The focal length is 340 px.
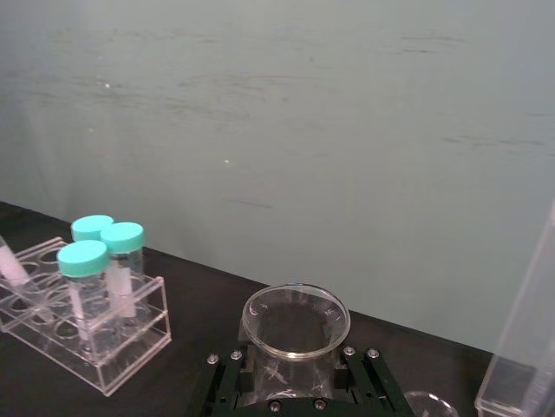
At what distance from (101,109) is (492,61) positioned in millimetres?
788

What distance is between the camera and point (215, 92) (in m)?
0.66

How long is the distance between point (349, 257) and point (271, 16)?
0.46 metres

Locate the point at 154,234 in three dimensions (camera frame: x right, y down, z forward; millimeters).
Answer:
(-318, 67, 897)

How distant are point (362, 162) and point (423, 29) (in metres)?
0.21

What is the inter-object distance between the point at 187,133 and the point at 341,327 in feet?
2.17

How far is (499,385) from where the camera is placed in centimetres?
27.5

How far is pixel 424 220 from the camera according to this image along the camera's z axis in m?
0.58

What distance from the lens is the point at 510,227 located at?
52.8 cm

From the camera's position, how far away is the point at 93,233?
0.943 ft

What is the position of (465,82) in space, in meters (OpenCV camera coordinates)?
(0.270, -0.180, 0.483)

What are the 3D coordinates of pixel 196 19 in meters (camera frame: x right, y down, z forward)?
(-0.146, -0.348, 0.623)

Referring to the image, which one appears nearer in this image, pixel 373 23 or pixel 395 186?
pixel 373 23

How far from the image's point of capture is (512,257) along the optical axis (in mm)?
545

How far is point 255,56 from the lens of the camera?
0.60 metres

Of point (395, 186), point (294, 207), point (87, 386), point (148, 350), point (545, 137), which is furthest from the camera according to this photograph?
point (294, 207)

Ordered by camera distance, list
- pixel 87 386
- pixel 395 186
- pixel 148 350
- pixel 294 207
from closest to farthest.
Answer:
1. pixel 87 386
2. pixel 148 350
3. pixel 395 186
4. pixel 294 207

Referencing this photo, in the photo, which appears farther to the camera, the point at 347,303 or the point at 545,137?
the point at 347,303

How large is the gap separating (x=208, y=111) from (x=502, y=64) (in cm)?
49.8

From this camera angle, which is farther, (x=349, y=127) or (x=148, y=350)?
(x=349, y=127)

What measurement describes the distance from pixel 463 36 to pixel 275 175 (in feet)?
1.23

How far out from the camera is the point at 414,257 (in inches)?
24.39

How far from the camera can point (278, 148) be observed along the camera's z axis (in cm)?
65.1
